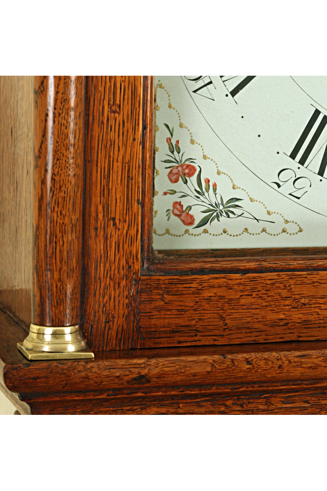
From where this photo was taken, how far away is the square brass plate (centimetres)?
48.9
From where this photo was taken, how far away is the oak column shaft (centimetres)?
48.8
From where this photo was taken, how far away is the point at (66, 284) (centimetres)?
49.4
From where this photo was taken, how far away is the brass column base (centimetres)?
49.4
